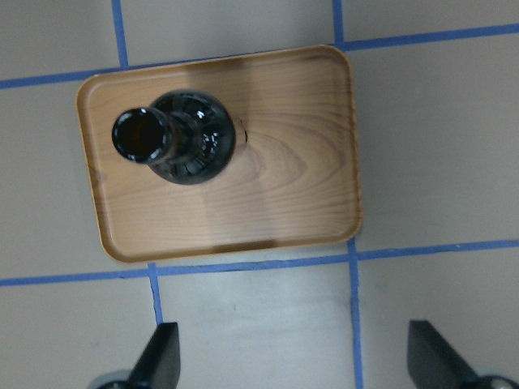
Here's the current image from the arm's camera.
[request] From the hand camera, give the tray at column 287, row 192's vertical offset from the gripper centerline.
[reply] 3.2 centimeters up relative to the gripper axis.
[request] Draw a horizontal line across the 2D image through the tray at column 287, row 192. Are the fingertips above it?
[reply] No.
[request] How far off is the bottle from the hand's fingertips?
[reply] approx 12.6 centimeters
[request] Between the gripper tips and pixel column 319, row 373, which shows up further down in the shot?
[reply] Pixel column 319, row 373 is further down in the shot.
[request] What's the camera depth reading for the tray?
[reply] Looks like 43.9 centimeters.
